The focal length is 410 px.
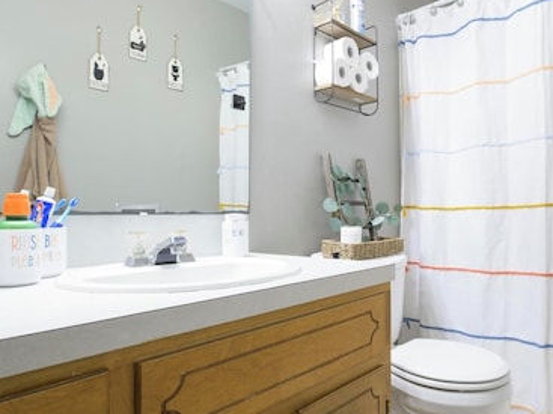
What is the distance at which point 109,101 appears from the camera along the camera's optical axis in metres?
1.11

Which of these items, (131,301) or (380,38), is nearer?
(131,301)

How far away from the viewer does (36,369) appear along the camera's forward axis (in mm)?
512

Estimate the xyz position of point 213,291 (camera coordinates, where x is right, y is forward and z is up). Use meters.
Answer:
(-0.10, 0.69, -0.14)

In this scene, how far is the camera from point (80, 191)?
1.07 meters

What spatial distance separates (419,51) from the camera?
1.90 metres

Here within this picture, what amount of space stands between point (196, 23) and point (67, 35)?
1.17ft

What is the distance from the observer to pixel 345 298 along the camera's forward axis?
0.87m

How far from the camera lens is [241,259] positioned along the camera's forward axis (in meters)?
1.19

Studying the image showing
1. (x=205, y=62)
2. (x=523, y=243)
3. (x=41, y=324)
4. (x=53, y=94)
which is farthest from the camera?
(x=523, y=243)

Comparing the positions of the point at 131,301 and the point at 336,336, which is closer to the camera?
the point at 131,301

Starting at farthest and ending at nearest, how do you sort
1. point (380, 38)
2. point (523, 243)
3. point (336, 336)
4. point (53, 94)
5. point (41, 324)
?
point (380, 38) → point (523, 243) → point (53, 94) → point (336, 336) → point (41, 324)

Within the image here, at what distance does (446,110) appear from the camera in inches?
71.3

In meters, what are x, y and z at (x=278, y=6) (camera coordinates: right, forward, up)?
(0.02, 1.46, 0.71)

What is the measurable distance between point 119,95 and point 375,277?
2.60 ft

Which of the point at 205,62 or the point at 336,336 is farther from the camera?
the point at 205,62

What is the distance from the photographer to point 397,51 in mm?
2001

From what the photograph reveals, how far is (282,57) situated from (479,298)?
1304mm

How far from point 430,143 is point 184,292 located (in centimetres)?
153

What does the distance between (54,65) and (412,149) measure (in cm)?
148

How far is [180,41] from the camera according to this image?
1227 mm

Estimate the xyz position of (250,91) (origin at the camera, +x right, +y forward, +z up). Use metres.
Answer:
(-0.07, 1.39, 0.39)

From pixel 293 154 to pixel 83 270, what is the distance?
77 cm
